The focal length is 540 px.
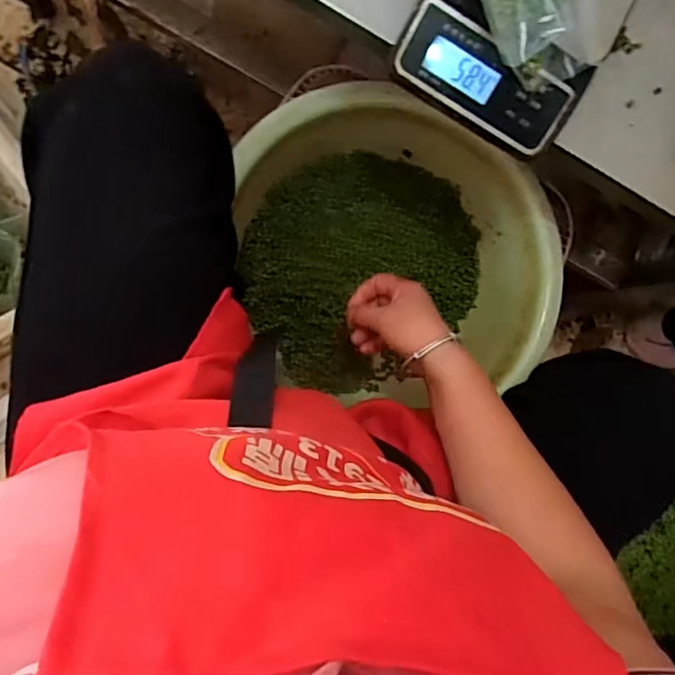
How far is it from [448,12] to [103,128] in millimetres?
274

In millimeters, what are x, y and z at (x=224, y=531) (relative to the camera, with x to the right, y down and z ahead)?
(-43, 74, 207)

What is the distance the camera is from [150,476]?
219 millimetres

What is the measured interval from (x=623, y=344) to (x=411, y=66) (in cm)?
74.1

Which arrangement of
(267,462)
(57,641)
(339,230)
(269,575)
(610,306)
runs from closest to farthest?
(57,641), (269,575), (267,462), (339,230), (610,306)

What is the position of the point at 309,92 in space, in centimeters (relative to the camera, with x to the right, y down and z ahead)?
(-2.9, -25.3, 55.8)

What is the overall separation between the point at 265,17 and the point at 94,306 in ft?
2.262

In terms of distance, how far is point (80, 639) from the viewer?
15.5 cm

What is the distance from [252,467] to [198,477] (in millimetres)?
29

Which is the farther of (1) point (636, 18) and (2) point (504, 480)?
(1) point (636, 18)

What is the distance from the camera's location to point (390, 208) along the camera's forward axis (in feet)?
2.095

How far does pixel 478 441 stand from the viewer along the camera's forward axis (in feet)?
1.392

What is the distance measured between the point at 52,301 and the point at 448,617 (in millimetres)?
352

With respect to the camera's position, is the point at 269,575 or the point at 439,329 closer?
the point at 269,575

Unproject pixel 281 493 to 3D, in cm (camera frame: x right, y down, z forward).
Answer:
(-2.4, 6.8, 23.6)

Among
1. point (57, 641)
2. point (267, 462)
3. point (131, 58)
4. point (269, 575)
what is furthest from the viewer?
point (131, 58)

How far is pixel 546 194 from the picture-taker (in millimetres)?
601

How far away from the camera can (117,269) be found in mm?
411

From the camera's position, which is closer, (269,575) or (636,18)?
(269,575)

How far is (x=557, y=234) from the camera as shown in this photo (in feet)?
1.944

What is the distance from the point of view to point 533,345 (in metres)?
0.594

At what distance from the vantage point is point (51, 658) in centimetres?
14.8

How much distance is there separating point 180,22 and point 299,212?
26.6 centimetres
